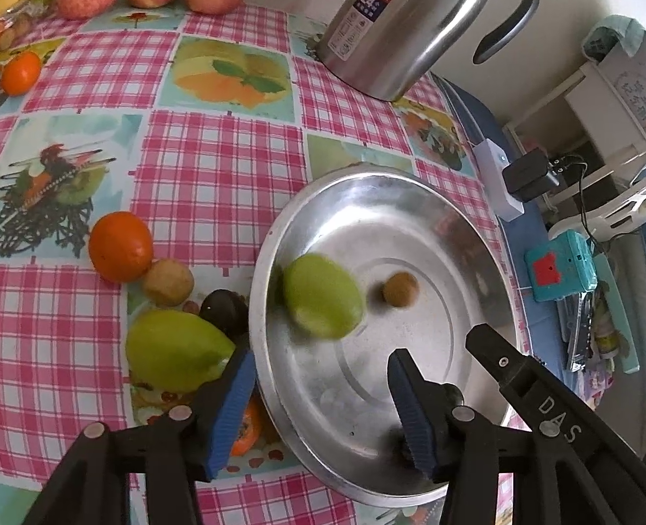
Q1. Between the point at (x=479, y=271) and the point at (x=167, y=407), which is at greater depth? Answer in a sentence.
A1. My answer is the point at (x=479, y=271).

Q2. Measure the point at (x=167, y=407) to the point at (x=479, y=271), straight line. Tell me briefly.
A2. Approximately 260 mm.

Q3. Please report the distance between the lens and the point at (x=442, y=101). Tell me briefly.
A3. Approximately 393 mm.

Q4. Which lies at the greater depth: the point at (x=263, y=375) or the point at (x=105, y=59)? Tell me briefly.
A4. Looks like the point at (x=105, y=59).

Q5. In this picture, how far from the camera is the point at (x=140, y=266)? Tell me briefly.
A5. Maybe 127 mm.

